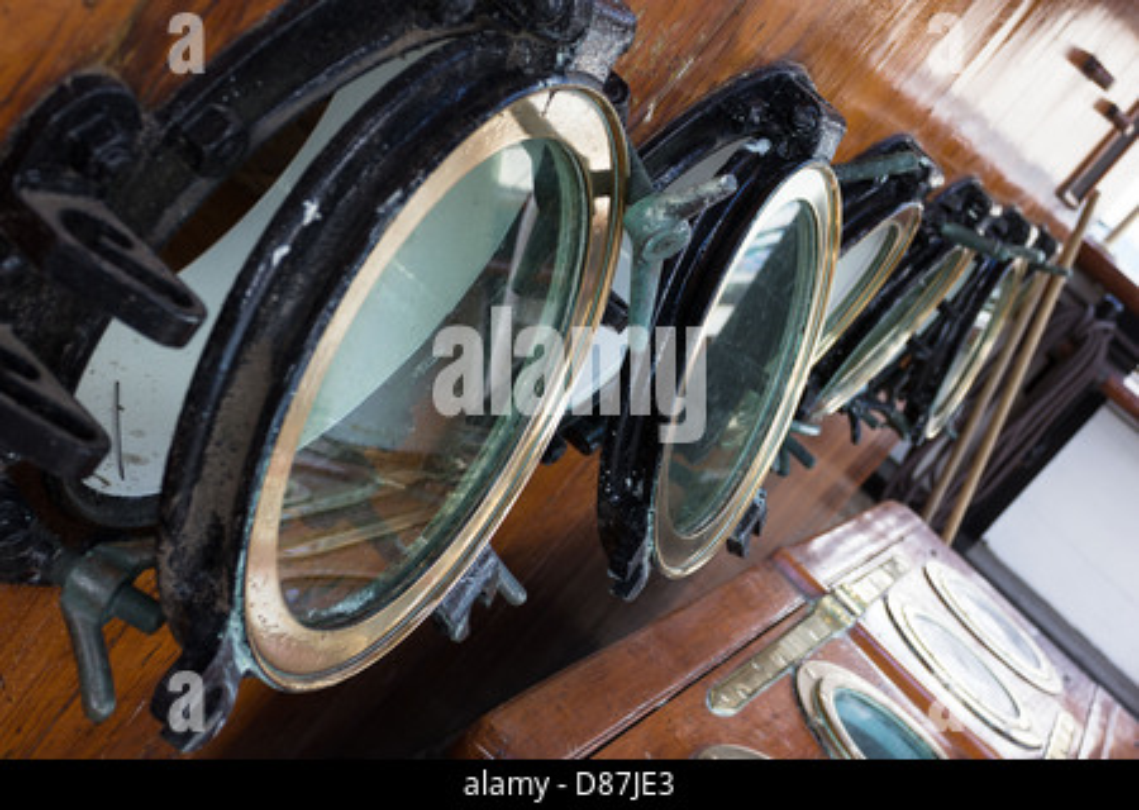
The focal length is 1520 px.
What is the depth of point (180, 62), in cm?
71.0
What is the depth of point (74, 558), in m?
0.80
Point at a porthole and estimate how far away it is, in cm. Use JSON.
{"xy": [720, 330], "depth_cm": 114.1}
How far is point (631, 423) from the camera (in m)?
1.03
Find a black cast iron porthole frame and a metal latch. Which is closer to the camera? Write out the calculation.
Black cast iron porthole frame: pixel (287, 337), depth ≈ 69.3 cm
Metal latch: pixel (803, 639), depth ≈ 157.9 cm
Compare the depths: 69.3 < 157.9
Closer: black cast iron porthole frame
